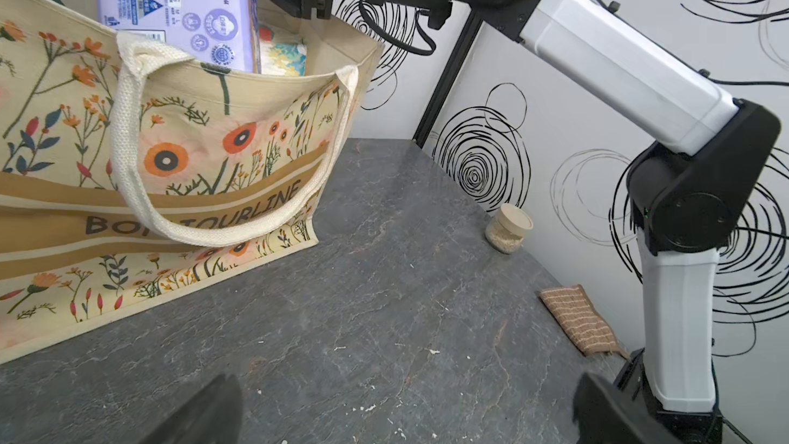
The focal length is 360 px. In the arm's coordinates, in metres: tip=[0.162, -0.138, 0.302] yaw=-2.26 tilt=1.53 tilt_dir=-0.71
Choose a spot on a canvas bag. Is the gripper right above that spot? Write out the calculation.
Canvas bag: pixel (43, 259)
Spot straight below the gripper: below the image
Offset right in the image: about -0.230 m
Offset up in the image: about 0.172 m
Image right, in the arm's axes = (cos(yaw), sin(yaw)) = (cos(-2.26), sin(-2.26)) = (-0.636, -0.772)
Image up, in the arm's axes = (-sin(yaw), cos(yaw)) = (0.772, -0.636)
Move = offset right * image right + offset up * image up = -0.230 * (-0.636, -0.772) + 0.172 * (0.772, -0.636) = (0.279, 0.068) m
Goal = tip + move = (0.162, -0.138) + (0.279, 0.068) = (0.441, -0.070) m
Length of the move = sqrt(0.279^2 + 0.068^2) = 0.287 m
Lined up (within 0.02 m)? 0.287 >= 0.02, so no
